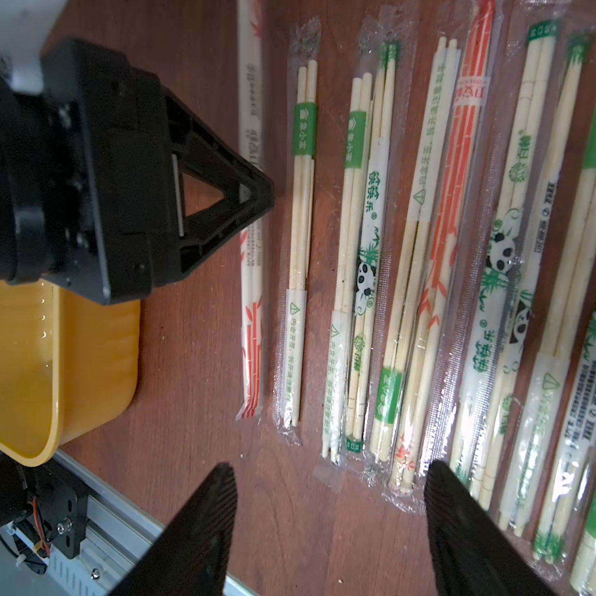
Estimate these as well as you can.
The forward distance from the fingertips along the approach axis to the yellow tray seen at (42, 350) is 19.8 cm.
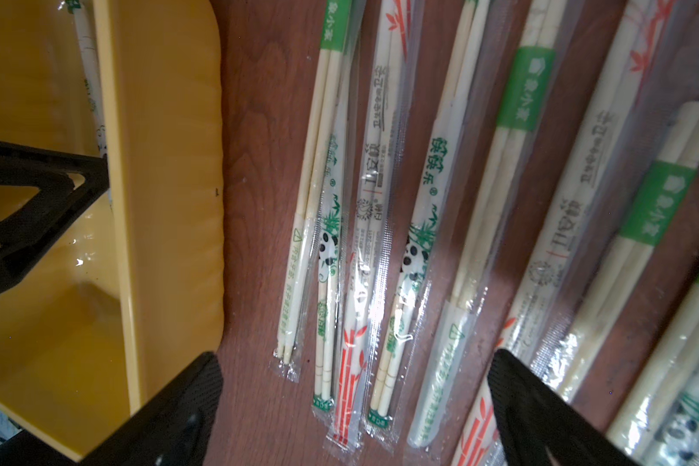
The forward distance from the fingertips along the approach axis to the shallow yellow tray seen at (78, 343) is 7.2 cm.
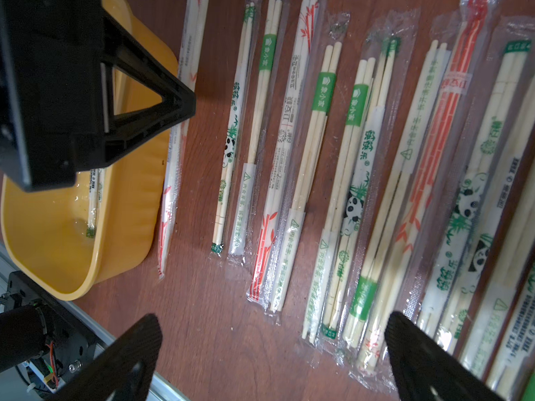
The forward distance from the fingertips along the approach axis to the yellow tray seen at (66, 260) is 12.5 cm.
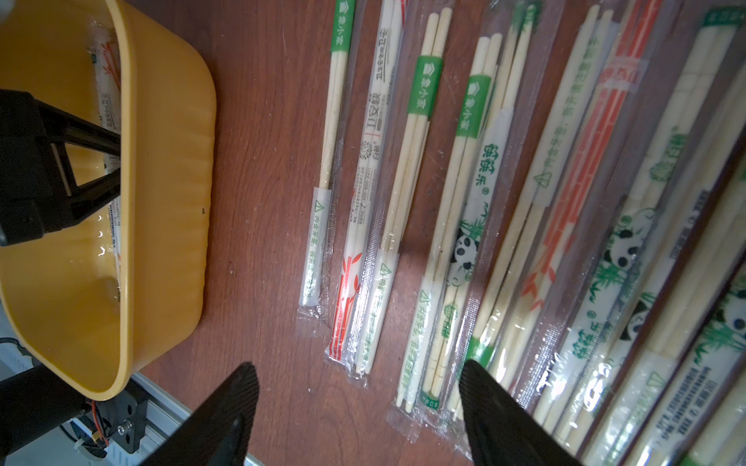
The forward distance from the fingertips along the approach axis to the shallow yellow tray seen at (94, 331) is 9.8 cm.
